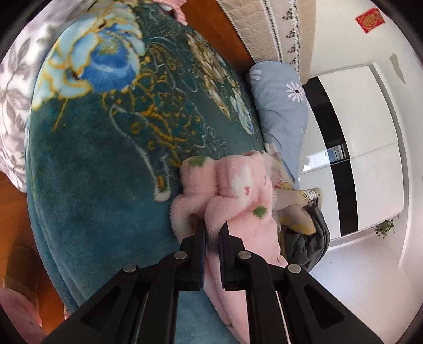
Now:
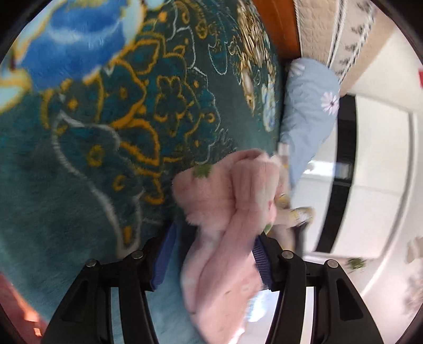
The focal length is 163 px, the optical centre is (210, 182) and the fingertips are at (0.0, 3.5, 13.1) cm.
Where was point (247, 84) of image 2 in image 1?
[216, 97]
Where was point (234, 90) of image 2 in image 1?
[208, 102]
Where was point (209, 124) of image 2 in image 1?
[197, 122]
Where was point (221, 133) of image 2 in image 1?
[208, 129]
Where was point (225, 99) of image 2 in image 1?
[203, 108]
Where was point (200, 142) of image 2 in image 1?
[195, 132]
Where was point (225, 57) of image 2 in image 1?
[192, 80]
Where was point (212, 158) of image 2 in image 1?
[208, 145]
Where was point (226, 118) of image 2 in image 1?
[209, 121]
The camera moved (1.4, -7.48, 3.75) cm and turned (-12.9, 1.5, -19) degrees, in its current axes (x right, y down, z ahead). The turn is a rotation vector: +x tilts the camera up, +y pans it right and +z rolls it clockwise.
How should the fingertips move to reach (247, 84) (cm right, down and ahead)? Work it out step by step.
Same point in image 1: (216, 97)
Lens distortion: too large to triangulate
Depth ≈ 26.4 cm
Right of the camera ≈ 7.0 cm
Down from the camera ≈ -18.7 cm
From the fingertips = (right, down, depth) − fingertips = (7.0, -18.7, 26.4) − (0.0, 3.5, 13.1) = (7.0, -22.2, 13.3) cm
Is that point where the fingertips would close? no
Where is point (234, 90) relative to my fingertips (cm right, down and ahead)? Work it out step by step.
Same point in image 1: (208, 102)
Lens distortion: significant, but it mostly cancels in the depth
Corrected for the turn = (208, 102) rotated by (12.9, -1.5, 19) degrees = (240, 55)
Shift in y = 55 − 90 = -35 px
Pixels from centre = 55 − 182 = -127 px
Depth = (focal length × move down − pixels from centre × move ahead) / shift = (163 × (-7.48) − (-127) × 3.75) / (-35) = (-1219.24 − (-476.25)) / (-35) = -742.99 / (-35) = 21.2 cm
Right of the camera ≈ 3.6 cm
Down from the camera ≈ -13.5 cm
From the fingertips = (right, down, depth) − fingertips = (3.6, -13.5, 21.2) − (0.0, 3.5, 13.1) = (3.6, -17.0, 8.1) cm
Is that point where the fingertips would close? no
